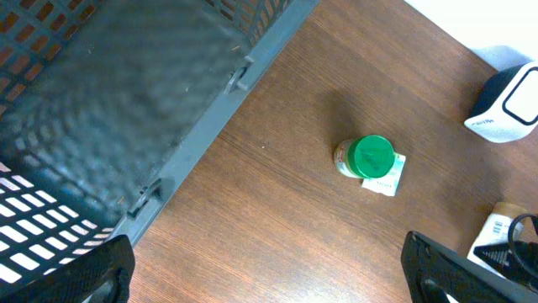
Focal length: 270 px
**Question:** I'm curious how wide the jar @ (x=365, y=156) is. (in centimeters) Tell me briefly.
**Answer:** The physical width of the jar @ (x=365, y=156) comes out to 6.0 centimeters.

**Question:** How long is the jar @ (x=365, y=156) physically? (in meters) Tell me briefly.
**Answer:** Lengthwise, the jar @ (x=365, y=156) comes in at around 0.095 meters.

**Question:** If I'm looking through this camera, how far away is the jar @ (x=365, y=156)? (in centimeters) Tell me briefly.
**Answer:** In camera coordinates, the jar @ (x=365, y=156) has a depth of 40.6 centimeters.

